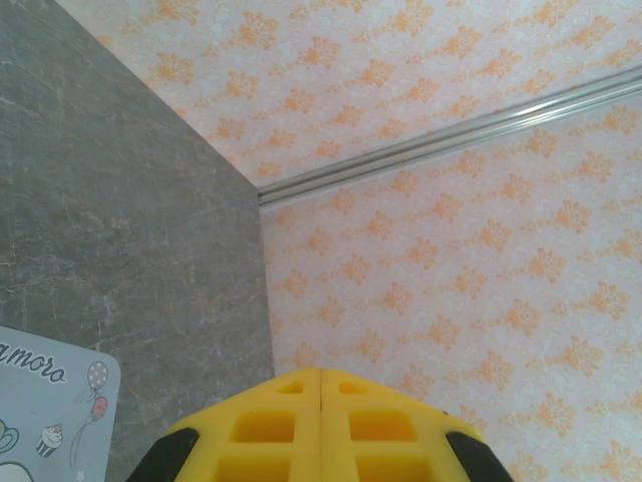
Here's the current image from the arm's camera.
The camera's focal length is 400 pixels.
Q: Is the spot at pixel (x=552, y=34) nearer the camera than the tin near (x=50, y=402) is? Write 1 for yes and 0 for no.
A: 0
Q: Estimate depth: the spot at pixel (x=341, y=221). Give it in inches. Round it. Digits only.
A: 31
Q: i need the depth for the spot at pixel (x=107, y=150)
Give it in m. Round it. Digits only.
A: 0.42
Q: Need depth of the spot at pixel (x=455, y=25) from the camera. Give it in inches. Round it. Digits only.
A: 21
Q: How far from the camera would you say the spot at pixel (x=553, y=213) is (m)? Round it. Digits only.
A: 0.65
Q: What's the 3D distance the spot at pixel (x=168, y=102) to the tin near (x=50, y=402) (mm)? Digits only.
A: 450
